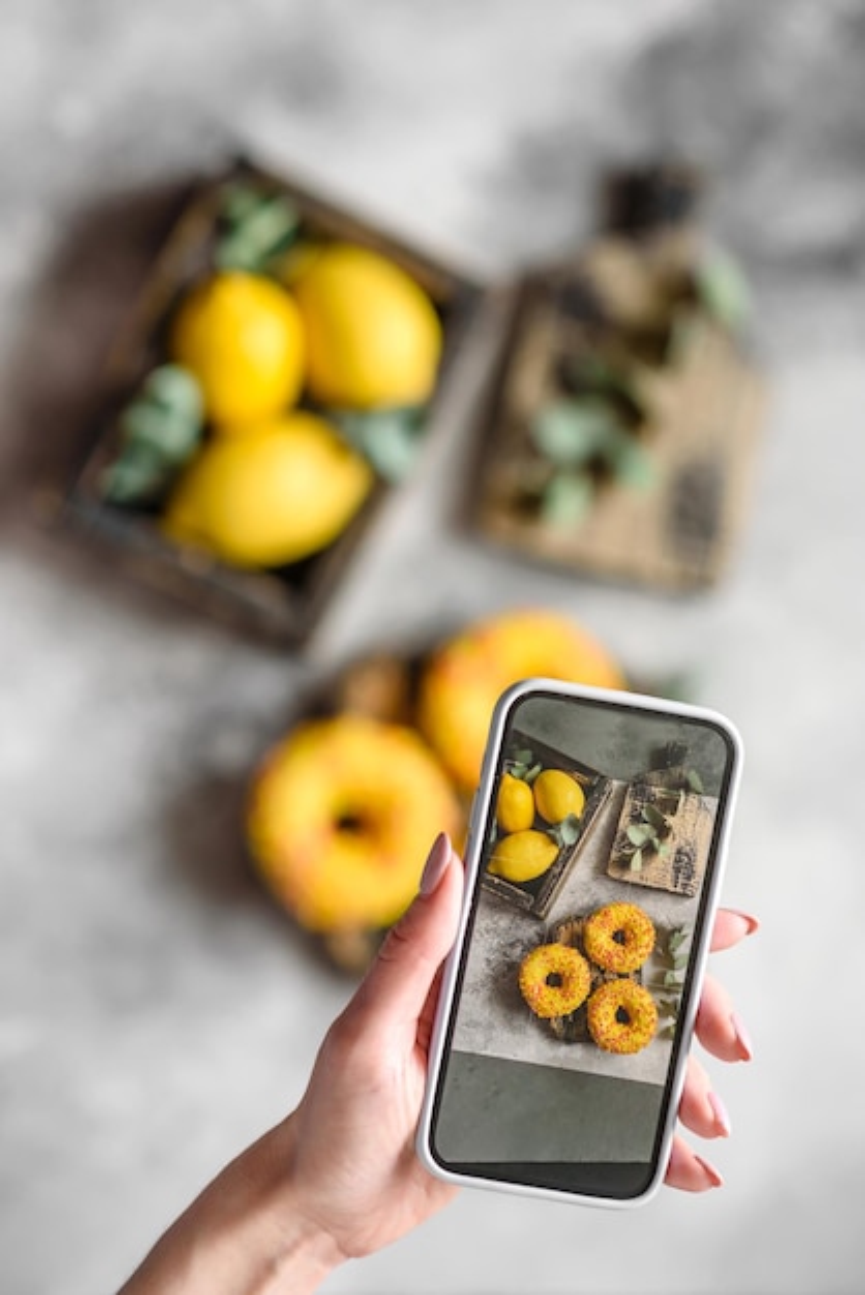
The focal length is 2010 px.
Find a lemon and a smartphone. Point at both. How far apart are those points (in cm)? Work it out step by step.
Lemon: at (270, 493), depth ≈ 78.7 cm
Smartphone: at (580, 944), depth ≈ 60.7 cm
Gap in the image plane ≈ 18.5 cm
Depth gap = 78.7 − 60.7 = 18.0 cm
Straight-line distance = √(gap in the image plane² + depth gap²) = √(18.5² + 18.0²) = 25.8 cm
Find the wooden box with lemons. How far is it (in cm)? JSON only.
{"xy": [270, 398], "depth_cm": 79.2}
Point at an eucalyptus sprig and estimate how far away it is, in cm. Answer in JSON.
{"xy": [156, 437], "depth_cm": 78.2}
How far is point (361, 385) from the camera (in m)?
0.790
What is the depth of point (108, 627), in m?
0.848
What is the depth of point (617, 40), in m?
0.854
